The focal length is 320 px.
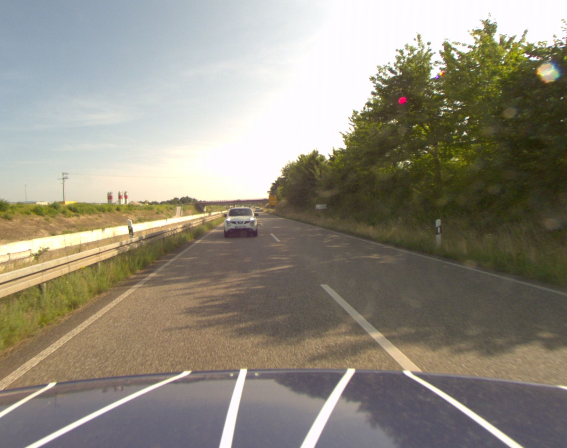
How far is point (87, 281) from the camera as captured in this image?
5.87 metres

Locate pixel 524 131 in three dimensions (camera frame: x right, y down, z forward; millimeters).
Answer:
(7208, -2833, 10628)

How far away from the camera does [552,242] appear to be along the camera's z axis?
10486mm

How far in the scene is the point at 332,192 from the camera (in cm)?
3643

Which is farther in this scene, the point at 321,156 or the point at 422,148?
the point at 321,156

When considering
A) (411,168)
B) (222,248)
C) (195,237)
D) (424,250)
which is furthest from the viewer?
(411,168)

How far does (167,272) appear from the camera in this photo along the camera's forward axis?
8193mm

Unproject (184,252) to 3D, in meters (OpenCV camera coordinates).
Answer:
(-3.85, 1.10, 11.84)

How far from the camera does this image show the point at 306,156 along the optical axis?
54846mm

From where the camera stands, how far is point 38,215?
213 ft

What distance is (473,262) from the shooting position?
28.0 feet

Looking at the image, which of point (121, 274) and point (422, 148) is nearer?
point (121, 274)

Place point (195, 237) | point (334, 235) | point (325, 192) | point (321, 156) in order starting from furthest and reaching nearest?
point (321, 156) > point (325, 192) > point (334, 235) > point (195, 237)

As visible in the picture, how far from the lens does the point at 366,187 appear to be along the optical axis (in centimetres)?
2703

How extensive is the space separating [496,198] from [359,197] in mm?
14019

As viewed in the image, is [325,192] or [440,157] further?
[325,192]

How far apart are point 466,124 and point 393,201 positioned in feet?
24.9

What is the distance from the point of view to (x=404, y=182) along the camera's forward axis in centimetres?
2177

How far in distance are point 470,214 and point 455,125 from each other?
409 centimetres

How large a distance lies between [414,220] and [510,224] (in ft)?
18.5

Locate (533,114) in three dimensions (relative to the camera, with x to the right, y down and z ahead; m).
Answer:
(7.30, -3.27, 10.37)

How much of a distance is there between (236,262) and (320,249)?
409 cm

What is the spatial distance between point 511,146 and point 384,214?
1181cm
